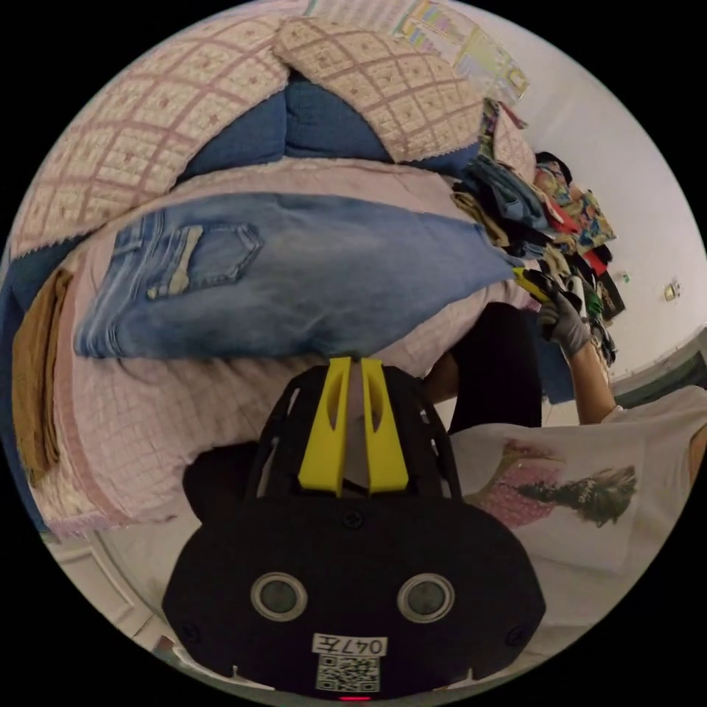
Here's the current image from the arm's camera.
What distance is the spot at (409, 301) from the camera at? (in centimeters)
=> Approx. 40.7 cm.
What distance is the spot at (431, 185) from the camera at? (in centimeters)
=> Approx. 73.4 cm.
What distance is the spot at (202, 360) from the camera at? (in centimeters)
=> Approx. 26.8 cm.
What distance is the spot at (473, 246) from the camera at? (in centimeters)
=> Approx. 58.8 cm.
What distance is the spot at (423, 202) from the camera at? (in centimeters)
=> Approx. 63.8 cm.
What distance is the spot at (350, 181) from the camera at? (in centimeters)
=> Approx. 55.1 cm.
